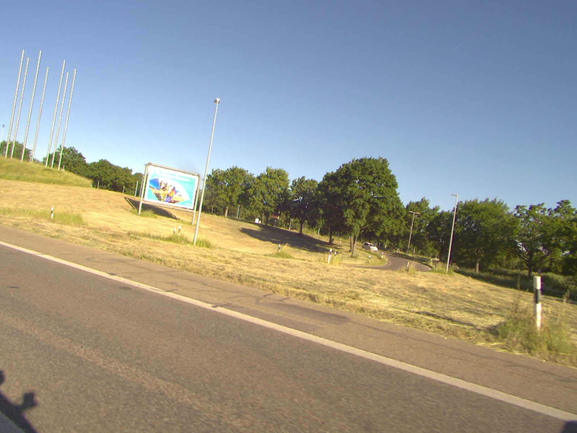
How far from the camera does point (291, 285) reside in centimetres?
959

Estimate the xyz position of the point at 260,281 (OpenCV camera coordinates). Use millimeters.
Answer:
(-727, 1637, 9293)

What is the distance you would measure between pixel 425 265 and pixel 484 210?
1809 centimetres

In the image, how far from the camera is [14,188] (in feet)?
149

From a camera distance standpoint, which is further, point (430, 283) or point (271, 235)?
point (271, 235)

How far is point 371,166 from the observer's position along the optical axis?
4794cm

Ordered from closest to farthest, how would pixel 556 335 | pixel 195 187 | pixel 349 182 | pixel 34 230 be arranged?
pixel 556 335 → pixel 34 230 → pixel 349 182 → pixel 195 187

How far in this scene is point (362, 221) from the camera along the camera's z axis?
48.3m

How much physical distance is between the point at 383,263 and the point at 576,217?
96.0 feet

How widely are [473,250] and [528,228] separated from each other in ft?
39.1

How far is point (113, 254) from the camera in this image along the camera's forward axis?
36.3 feet

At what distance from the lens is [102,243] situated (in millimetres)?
13477

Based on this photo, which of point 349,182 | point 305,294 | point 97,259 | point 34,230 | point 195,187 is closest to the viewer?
point 305,294

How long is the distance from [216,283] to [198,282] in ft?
1.53

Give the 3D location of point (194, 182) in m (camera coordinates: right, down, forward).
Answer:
(-15.12, -5.27, 56.75)

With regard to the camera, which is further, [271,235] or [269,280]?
[271,235]

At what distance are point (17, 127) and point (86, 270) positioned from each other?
73500 millimetres

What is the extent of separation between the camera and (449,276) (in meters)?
37.5

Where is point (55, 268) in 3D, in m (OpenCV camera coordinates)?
(-5.07, 1.08, 7.55)

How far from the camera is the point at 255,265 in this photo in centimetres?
1734

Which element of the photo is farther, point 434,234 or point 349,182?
point 434,234

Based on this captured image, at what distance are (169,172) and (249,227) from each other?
2793 centimetres

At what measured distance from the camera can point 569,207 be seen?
5120 cm
